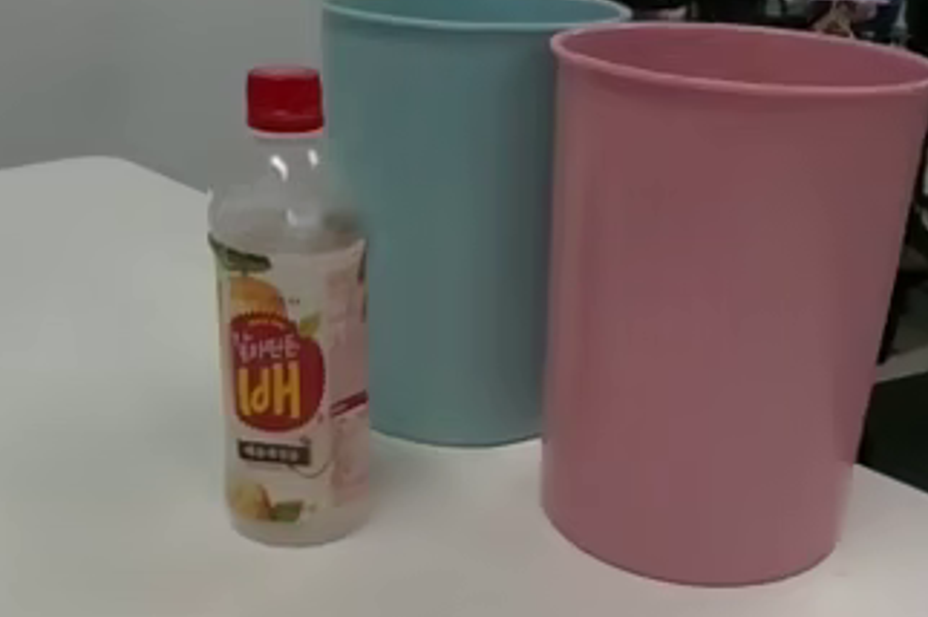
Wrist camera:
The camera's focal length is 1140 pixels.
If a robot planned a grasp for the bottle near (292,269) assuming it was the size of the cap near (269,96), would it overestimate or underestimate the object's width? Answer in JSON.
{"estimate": "underestimate"}
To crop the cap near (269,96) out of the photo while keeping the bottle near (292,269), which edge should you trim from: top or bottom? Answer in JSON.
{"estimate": "top"}
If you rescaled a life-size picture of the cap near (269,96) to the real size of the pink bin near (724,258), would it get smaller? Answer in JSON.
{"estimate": "no"}
